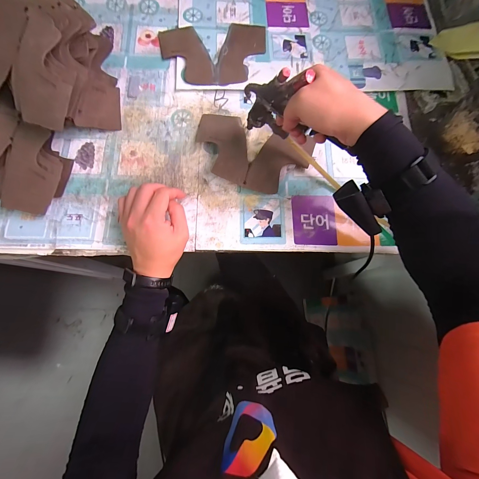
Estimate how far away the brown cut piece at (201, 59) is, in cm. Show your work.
Edges: (161, 56), (265, 48)
Real size ≈ 19.8 cm
Apparent size = sqrt((265 - 161)^2 + (56 - 48)^2) = 104 px
Focal length ≈ 250 px
Depth = focal length * real size / apparent size = 250 * 19.8 / 104 = 47.6 cm
